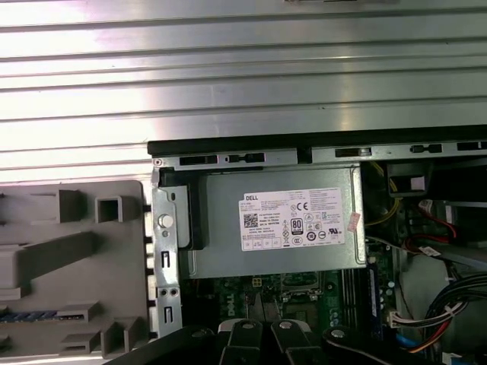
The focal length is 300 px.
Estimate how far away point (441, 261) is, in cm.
37.7
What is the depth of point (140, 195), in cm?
37.8
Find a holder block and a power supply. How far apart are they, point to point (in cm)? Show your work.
Holder block: at (68, 258), depth: about 32.0 cm
Power supply: at (278, 227), depth: about 22.5 cm
Gap across the image: about 21.8 cm
Depth gap = 32.0 - 22.5 = 9.5 cm
Distance = sqrt(gap across the image^2 + depth gap^2) = sqrt(21.8^2 + 9.5^2) = 23.8 cm
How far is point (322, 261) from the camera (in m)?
0.225
